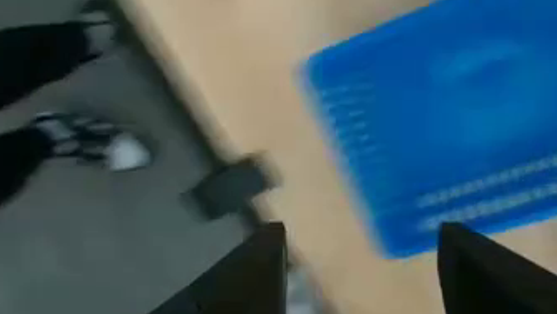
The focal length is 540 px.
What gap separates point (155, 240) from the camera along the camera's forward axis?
1454 mm

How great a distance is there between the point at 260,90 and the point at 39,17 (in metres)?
1.218

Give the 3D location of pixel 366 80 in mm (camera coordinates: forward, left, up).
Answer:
(300, -50, 43)

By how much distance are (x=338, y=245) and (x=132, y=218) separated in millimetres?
1183

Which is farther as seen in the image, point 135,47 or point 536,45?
point 135,47

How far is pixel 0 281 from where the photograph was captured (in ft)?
5.450

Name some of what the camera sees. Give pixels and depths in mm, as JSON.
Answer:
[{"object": "motion-blurred blue basket", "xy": [509, 88], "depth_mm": 282}]

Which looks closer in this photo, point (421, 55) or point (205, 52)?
point (421, 55)

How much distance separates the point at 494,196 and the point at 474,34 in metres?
0.089

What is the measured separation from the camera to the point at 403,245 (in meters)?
0.282

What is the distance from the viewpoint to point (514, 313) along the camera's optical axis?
0.237ft

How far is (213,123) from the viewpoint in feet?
1.138

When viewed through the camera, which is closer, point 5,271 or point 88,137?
point 88,137

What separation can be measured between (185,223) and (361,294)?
3.613ft

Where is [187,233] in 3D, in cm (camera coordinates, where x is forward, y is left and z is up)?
(142.4, 23.2, -19.8)

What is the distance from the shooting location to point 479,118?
0.292m

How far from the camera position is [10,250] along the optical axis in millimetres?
1611

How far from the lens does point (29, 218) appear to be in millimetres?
1552
